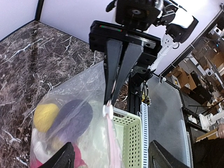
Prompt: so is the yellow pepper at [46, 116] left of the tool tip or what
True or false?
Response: true

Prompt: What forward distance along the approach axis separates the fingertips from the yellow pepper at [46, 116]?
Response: 12.0 centimetres

